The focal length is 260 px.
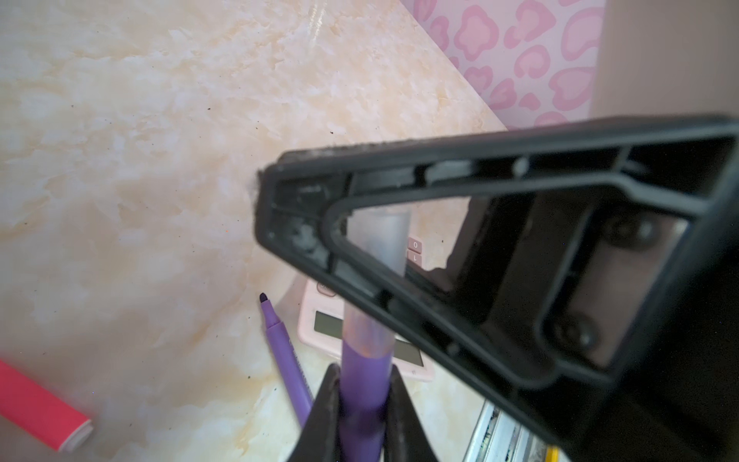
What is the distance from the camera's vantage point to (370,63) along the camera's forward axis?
1.344ft

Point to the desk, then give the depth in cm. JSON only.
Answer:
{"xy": [120, 160], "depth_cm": 21.0}

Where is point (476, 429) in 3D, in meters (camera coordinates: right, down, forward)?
(0.115, 0.182, 0.254)

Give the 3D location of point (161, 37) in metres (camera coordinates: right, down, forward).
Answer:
(-0.205, -0.187, 0.268)

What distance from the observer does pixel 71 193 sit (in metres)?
0.188

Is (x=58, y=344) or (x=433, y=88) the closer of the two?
(x=58, y=344)

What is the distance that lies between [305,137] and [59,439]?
0.278 meters

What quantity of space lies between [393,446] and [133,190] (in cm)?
25.0

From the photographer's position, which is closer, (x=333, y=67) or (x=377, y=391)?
(x=377, y=391)

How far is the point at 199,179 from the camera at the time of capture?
0.231 metres

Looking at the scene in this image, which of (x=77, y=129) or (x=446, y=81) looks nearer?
(x=77, y=129)

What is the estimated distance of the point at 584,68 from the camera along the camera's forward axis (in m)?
0.464

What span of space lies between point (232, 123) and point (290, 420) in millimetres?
258

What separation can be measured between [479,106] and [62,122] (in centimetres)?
58.9

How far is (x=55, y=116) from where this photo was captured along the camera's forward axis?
202mm

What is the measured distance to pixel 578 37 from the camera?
0.452m

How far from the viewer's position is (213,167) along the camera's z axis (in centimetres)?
24.0

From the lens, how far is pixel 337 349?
0.183 metres

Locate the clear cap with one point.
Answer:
(379, 235)

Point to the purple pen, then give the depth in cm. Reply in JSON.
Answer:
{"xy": [366, 360], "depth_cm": 6.8}
